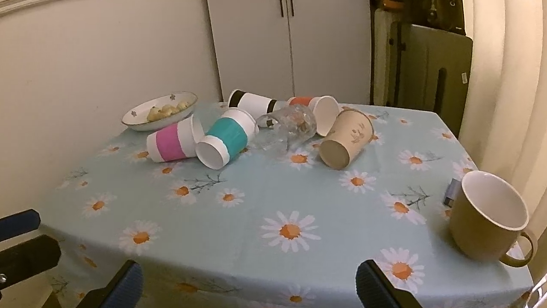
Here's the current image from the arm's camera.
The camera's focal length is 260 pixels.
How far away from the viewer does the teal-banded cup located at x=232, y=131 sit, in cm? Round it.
The depth is 40 centimetres.
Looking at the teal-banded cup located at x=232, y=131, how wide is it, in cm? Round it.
Probably around 6 centimetres.
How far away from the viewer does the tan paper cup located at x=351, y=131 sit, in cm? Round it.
Close to 36 centimetres.
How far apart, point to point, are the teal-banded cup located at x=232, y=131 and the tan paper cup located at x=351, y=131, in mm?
Around 181 millimetres.
